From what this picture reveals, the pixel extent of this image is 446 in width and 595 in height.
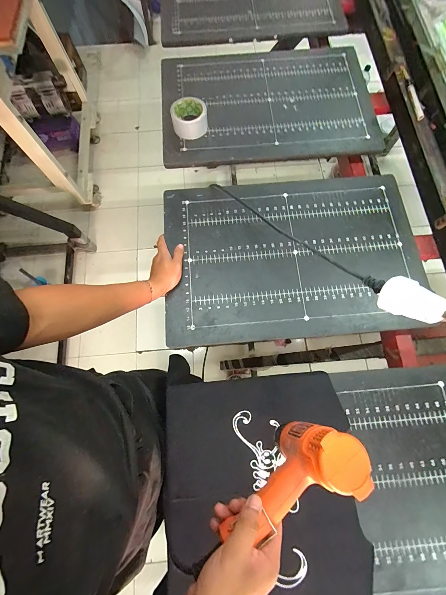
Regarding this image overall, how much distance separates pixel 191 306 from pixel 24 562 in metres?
0.425

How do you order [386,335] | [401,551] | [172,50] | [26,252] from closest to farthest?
1. [401,551]
2. [386,335]
3. [172,50]
4. [26,252]

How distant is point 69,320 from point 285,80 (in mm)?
881

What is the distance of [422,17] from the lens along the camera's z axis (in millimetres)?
708

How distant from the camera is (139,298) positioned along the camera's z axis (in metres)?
0.507

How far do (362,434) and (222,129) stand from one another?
80.4 centimetres

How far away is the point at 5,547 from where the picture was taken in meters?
0.190

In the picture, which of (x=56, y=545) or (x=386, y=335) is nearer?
(x=56, y=545)

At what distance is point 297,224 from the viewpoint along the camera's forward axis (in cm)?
63.5

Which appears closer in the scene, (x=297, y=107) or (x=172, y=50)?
(x=297, y=107)

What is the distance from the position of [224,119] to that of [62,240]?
1.404 metres

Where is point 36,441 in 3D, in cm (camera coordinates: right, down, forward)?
(-17.5, 13.5, 23.8)

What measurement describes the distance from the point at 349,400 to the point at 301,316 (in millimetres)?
192

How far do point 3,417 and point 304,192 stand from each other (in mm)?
693

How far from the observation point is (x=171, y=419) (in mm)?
506

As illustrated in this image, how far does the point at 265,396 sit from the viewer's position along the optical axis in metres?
0.513

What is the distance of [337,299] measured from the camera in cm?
57.4

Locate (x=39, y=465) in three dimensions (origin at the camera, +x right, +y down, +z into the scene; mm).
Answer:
(-170, 155, 235)

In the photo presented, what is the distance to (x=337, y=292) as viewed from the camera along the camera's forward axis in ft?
1.896

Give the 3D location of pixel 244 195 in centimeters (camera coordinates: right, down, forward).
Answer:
(5.5, -26.0, 64.8)

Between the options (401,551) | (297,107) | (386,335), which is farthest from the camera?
(297,107)

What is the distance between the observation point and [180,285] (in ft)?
1.911

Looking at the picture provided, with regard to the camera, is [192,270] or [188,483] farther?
[192,270]
